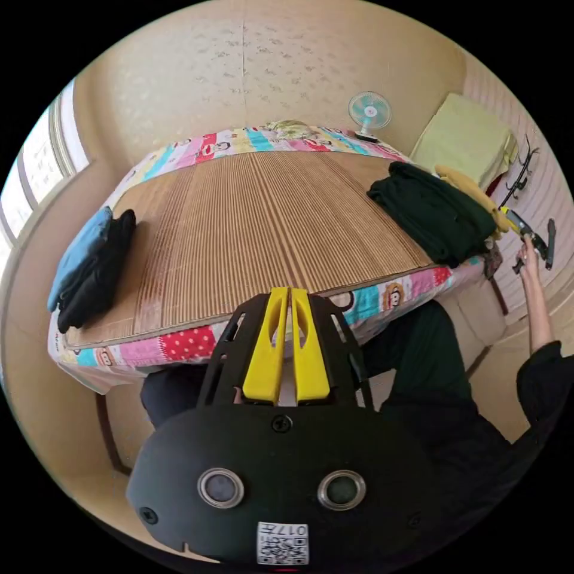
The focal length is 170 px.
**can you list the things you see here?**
striped mat, colorful patterned sheet, folded clothes, fan, yellow-fingered gripper, person's arm and legs

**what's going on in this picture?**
a gripper with yellow fingers is held in front of a bed-like surface covered by a brown striped mat, with folded clothes at either side and a person sitting close by.

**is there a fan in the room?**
yes, a small one

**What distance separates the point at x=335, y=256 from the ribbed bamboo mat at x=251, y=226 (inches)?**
9.7

